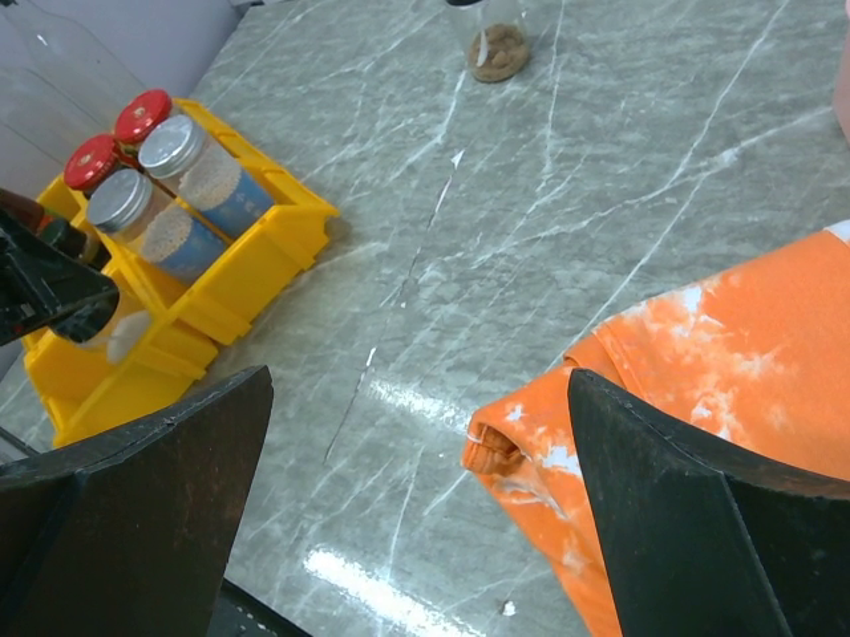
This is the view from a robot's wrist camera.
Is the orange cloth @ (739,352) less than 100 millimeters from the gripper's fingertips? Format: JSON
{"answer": false}
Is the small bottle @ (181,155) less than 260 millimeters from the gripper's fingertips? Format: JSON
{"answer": false}
